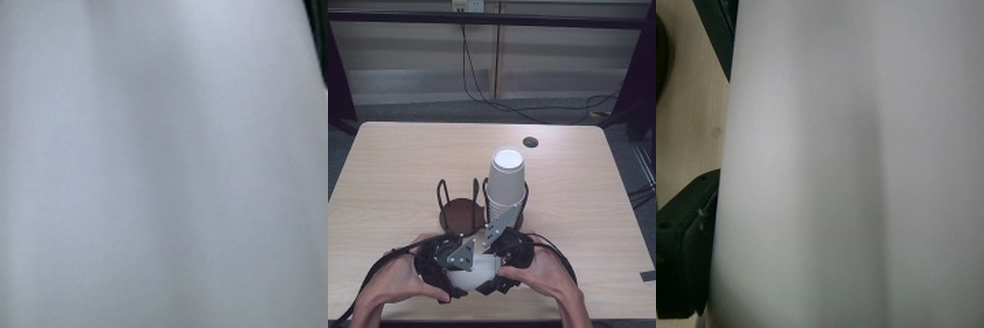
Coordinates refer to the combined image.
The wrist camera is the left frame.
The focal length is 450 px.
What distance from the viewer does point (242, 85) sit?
6.7cm

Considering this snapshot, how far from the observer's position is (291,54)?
0.243ft

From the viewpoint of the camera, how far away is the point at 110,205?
0.059 metres

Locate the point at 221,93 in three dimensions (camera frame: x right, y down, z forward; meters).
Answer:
(0.008, -0.010, 0.066)

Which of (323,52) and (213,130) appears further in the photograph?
(323,52)

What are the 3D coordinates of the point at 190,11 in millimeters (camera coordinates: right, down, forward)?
(4, -22, 68)

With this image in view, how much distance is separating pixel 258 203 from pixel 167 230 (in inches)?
0.52

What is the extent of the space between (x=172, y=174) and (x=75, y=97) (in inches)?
0.69

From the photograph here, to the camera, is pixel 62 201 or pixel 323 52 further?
pixel 323 52

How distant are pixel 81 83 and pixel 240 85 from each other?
0.023m

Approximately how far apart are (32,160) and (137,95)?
0.057 ft

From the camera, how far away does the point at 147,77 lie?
65 millimetres

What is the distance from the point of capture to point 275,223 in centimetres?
6.3

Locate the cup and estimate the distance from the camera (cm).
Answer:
(160, 164), 6.2 cm

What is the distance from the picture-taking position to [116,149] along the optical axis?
6.1 centimetres

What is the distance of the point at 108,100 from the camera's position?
0.208 feet

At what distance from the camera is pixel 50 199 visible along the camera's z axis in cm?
6.0
